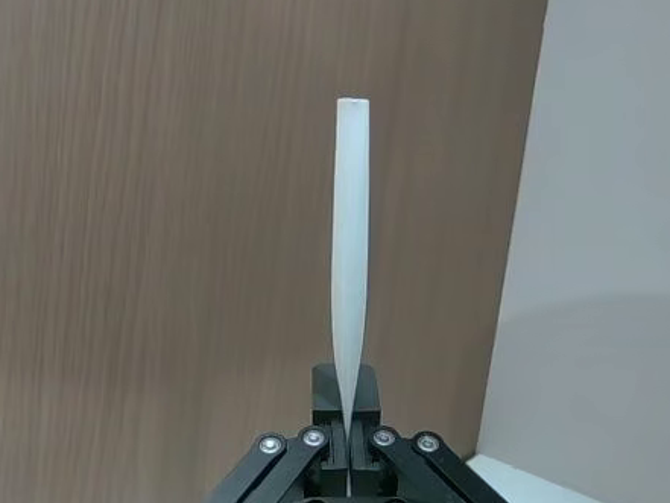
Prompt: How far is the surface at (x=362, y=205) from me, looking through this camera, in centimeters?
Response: 15.9 centimeters.

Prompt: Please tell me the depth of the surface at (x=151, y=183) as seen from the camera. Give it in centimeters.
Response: 33.5 centimeters.

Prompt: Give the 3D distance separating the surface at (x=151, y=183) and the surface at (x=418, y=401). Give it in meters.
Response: 0.413 meters.

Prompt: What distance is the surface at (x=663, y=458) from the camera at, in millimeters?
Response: 622 millimeters.

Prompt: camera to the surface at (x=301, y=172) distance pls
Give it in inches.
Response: 16.9 inches.

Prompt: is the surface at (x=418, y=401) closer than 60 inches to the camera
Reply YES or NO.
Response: YES.

